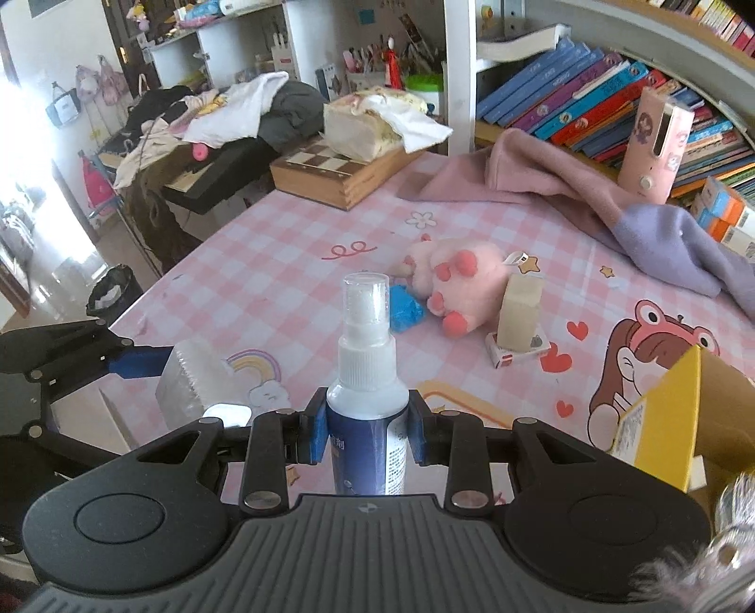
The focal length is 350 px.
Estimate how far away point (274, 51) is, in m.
0.698
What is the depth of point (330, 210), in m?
0.468
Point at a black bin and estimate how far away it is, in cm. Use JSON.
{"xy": [119, 275], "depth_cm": 117.5}
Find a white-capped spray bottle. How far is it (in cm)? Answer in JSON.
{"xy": [368, 399], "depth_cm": 11.3}
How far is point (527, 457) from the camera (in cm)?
6.9
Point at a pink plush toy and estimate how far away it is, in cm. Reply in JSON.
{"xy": [462, 275], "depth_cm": 28.1}
